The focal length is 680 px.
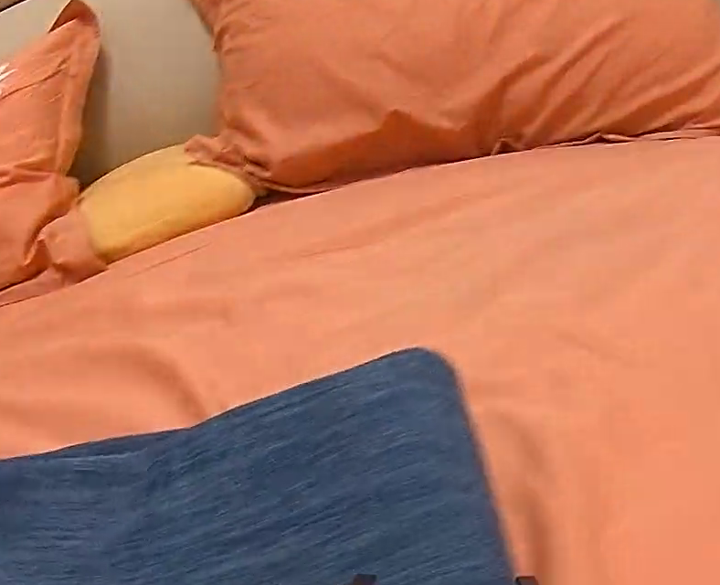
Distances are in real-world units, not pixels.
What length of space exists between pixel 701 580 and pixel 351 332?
0.836ft

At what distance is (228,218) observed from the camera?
0.757 m

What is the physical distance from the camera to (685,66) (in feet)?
2.409

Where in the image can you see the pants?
(236, 481)

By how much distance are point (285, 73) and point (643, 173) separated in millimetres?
415

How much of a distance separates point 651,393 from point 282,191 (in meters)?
0.560

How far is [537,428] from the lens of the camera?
0.936 feet

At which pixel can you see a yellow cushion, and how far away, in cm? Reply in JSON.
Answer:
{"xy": [163, 202], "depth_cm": 74.5}

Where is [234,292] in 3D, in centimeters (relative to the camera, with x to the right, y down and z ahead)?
(-9.5, -0.2, 50.9)

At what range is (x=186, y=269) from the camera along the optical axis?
1.958 feet

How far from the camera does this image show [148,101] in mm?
938

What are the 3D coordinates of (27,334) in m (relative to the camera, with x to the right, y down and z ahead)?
(-0.304, 0.024, 0.569)

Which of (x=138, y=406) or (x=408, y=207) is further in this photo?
(x=408, y=207)

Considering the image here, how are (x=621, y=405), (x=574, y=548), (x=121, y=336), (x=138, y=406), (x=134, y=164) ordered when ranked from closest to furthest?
(x=574, y=548) → (x=621, y=405) → (x=138, y=406) → (x=121, y=336) → (x=134, y=164)

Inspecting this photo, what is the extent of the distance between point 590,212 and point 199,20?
0.676 meters

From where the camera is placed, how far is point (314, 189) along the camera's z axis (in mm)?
771

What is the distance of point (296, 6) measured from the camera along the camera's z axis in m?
0.779

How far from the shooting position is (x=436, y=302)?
0.420m

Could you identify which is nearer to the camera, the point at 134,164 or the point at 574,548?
the point at 574,548
